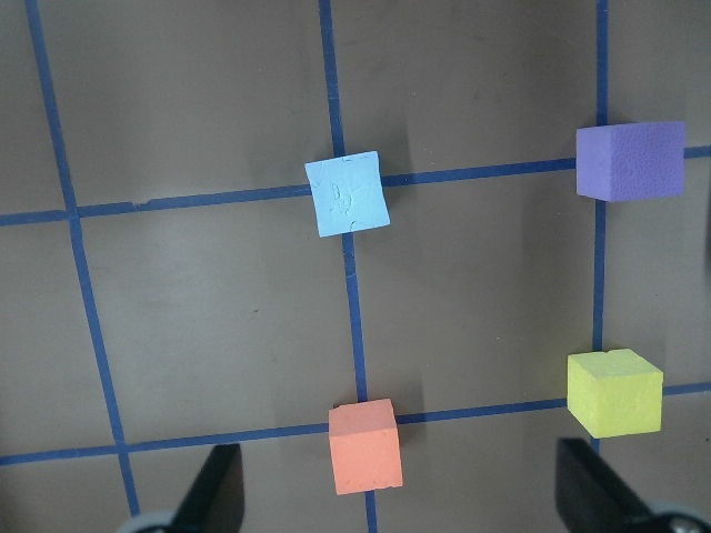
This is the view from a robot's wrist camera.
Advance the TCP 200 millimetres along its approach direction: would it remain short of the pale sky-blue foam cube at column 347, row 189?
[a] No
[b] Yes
b
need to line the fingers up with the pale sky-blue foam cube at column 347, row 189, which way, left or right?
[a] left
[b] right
a
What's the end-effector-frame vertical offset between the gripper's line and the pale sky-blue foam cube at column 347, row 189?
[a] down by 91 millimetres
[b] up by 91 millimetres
b
